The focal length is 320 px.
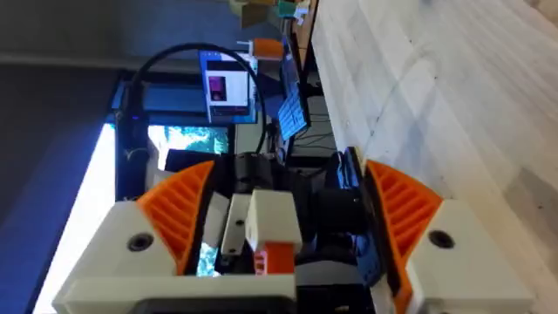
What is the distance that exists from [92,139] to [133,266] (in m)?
3.81

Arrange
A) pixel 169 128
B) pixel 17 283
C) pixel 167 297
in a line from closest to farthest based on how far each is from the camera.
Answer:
pixel 167 297 < pixel 17 283 < pixel 169 128

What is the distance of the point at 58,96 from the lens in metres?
3.64

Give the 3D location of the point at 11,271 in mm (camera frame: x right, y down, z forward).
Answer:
(-2000, 881, 2351)

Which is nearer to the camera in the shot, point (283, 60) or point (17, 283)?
point (283, 60)

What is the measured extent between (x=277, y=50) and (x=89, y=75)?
3.25 m

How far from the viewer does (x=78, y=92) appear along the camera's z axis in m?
3.77

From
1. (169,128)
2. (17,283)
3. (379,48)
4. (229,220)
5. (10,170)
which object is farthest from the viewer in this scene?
(169,128)

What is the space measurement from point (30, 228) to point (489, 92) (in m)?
3.31

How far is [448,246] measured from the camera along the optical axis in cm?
11.6

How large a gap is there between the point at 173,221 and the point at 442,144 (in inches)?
9.68

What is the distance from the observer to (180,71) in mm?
4332

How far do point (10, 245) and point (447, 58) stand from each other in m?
3.25

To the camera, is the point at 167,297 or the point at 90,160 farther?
the point at 90,160

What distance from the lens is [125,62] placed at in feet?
13.08

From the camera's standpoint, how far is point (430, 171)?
302mm

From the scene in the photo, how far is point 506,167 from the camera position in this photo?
215 mm

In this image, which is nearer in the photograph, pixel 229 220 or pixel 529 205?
pixel 529 205

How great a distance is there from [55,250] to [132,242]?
3078 mm

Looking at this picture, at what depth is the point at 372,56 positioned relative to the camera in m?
0.45

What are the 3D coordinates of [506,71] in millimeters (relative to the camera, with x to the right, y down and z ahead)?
(153, -56, 218)

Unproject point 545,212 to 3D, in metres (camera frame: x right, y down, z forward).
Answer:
(0.154, 0.035, 0.187)

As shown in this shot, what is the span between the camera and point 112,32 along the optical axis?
3.69 meters
